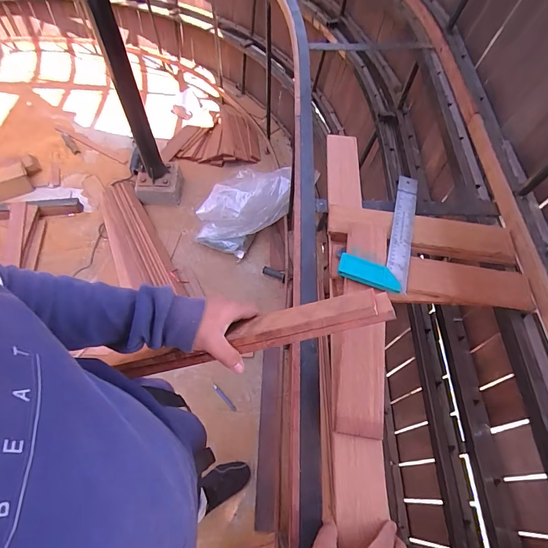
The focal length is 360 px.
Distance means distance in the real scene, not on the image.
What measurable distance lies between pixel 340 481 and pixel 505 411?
1.287ft

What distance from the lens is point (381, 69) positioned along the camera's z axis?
1365 mm

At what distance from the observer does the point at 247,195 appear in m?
1.47

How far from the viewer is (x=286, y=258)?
5.094ft

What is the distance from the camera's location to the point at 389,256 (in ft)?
1.94

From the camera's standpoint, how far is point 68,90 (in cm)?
212.5

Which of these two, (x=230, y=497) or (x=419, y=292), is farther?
(x=230, y=497)

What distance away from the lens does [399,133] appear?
1.11 m

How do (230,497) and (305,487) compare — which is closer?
(305,487)

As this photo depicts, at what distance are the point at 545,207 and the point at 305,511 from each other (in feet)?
2.18

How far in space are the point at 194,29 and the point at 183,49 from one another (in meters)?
0.18

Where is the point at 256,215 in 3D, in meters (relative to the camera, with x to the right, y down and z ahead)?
(-0.072, -0.243, 1.488)

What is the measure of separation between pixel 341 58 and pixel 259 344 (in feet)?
4.99

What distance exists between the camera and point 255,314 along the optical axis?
0.49 m

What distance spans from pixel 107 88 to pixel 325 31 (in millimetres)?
1425

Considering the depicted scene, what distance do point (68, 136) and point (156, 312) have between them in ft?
6.47

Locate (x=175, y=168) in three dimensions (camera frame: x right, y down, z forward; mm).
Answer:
(-485, -517, 1741)

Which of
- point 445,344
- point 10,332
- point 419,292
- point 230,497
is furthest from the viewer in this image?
point 230,497

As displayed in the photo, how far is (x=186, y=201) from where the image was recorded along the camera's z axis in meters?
1.66

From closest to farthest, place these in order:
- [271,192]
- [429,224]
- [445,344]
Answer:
1. [429,224]
2. [445,344]
3. [271,192]

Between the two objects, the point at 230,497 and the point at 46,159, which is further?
the point at 46,159

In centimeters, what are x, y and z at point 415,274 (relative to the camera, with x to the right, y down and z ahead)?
(23.4, 0.1, 58.8)

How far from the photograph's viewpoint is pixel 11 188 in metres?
1.77
